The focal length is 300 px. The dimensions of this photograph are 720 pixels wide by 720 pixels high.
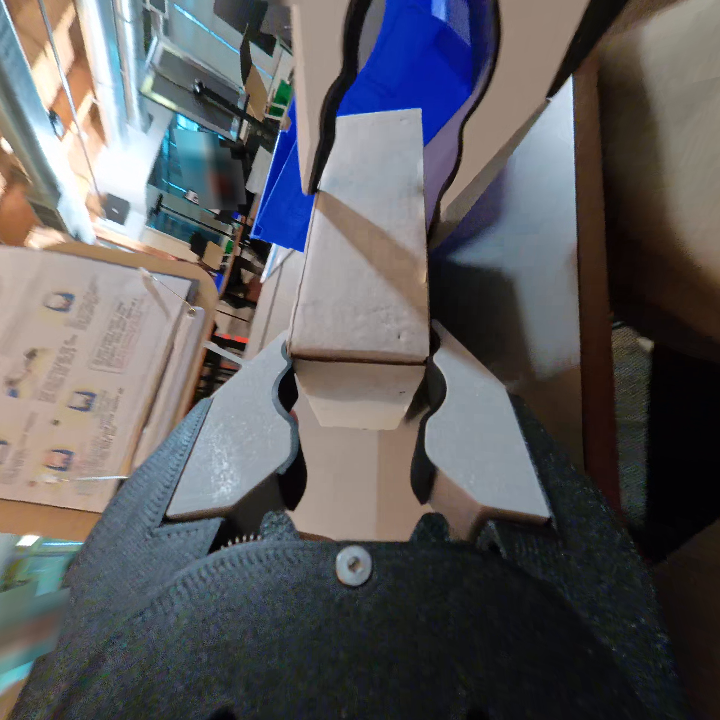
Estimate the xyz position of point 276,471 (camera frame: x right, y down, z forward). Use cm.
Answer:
(-1.9, 2.6, 6.9)

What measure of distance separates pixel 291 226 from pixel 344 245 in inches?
11.62

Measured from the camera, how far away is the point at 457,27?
209mm

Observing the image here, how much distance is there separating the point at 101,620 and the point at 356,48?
0.17 metres

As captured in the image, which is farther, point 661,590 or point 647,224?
point 647,224

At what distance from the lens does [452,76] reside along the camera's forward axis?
9.01 inches

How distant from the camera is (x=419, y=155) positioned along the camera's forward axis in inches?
5.94

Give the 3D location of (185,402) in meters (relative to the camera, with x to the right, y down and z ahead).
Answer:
(-0.213, 0.051, 0.368)

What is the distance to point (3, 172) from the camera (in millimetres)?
3890

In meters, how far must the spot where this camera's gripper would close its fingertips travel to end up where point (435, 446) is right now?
0.09

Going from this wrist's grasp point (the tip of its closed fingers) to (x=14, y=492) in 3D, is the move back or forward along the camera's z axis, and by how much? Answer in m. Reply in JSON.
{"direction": "forward", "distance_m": 0.160}

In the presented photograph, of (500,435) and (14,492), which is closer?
(500,435)

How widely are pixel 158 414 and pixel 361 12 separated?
37.2 cm

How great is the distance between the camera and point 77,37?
4602 millimetres

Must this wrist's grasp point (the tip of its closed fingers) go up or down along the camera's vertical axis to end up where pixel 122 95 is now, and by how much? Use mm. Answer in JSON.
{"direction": "up", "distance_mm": 4366}

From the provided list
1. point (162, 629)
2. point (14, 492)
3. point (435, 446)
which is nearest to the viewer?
point (162, 629)

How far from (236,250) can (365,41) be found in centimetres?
460.6

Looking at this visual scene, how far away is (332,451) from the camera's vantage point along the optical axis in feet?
0.90

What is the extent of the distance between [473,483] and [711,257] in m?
0.20

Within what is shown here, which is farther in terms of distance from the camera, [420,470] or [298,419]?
[298,419]

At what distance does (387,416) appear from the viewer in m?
0.17

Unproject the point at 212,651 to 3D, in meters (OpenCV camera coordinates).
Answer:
(-0.020, 0.040, 0.041)

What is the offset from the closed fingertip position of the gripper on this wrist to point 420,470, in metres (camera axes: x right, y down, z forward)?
(0.015, 0.043, -0.076)

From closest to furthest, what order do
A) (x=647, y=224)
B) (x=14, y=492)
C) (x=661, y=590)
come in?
(x=661, y=590), (x=647, y=224), (x=14, y=492)

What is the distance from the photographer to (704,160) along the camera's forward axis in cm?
15.9

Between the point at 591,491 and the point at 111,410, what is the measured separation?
17.00 inches

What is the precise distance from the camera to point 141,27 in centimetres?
472.1
